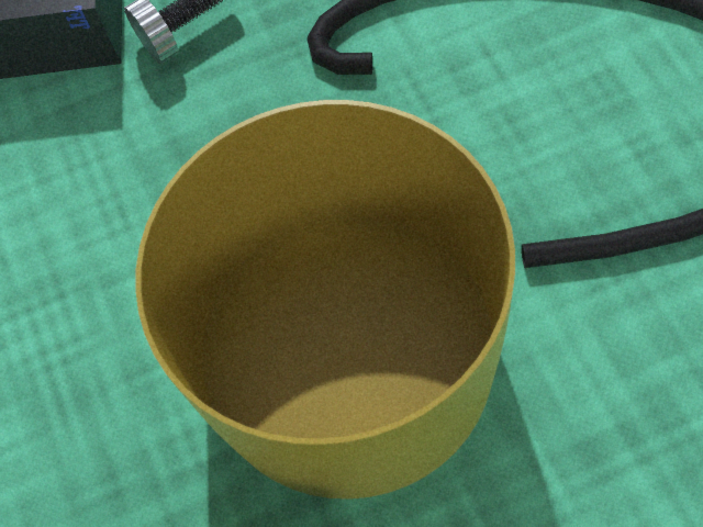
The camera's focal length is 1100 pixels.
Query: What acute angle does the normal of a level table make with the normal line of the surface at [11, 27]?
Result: Around 90 deg.
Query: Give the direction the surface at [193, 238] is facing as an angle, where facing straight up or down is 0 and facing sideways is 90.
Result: Around 87 deg.
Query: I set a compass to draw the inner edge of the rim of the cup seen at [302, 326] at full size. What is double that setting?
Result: Around 0.08m.
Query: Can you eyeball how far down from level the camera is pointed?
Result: Around 63 deg.
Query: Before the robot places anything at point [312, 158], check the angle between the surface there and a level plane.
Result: Around 87 deg.
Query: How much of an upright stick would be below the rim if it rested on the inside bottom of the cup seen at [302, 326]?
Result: Around 0.05m.
